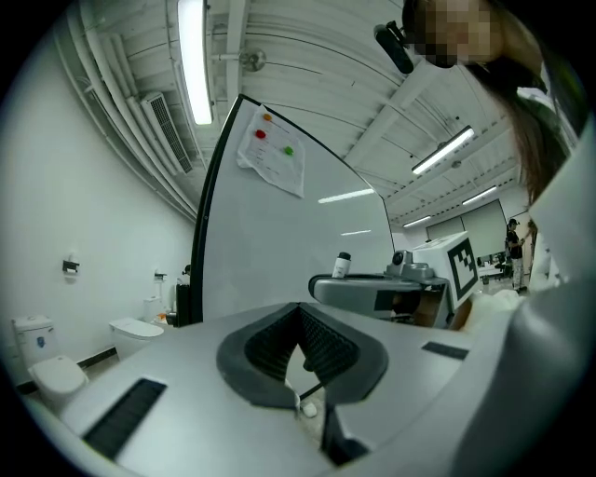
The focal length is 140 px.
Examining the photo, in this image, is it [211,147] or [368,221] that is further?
[211,147]

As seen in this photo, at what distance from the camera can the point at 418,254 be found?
0.467ft

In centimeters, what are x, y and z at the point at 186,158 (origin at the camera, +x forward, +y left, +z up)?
(152.9, 157.8, 110.7)

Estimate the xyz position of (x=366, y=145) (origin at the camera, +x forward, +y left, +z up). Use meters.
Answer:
(1.621, -0.934, 1.252)

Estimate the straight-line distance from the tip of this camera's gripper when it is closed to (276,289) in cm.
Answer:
19.5

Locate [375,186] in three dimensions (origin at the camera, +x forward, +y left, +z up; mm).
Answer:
(2732, -1678, 1089)

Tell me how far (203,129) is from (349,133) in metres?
1.885

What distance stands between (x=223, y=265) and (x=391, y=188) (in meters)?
3.592

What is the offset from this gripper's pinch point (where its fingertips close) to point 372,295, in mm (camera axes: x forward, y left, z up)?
(1, -58, 1)

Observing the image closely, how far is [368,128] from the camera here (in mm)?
1448

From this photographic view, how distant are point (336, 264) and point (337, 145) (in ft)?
7.190

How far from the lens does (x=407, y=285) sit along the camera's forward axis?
0.106m

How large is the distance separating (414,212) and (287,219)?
5257 millimetres

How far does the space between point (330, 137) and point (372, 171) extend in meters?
1.127

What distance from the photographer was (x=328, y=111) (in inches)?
50.58

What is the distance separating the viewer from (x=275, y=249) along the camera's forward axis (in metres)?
0.306

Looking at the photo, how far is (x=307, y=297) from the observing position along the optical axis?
338 mm

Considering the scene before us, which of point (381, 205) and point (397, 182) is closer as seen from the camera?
point (381, 205)

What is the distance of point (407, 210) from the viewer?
3.689 m

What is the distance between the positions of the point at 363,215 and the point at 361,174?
2.164 metres

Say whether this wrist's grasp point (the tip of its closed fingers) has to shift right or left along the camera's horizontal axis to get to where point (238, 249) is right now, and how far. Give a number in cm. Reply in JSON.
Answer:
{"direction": "left", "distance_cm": 12.0}

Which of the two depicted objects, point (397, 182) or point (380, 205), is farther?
point (397, 182)

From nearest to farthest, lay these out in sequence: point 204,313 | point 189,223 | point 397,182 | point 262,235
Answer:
point 204,313
point 262,235
point 397,182
point 189,223

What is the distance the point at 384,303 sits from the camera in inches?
4.24

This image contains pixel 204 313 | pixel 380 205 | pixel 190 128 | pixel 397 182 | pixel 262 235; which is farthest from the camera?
pixel 397 182

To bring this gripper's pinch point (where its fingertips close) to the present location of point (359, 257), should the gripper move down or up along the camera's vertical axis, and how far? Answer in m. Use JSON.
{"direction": "down", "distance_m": 0.033}

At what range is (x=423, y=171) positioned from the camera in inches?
83.43
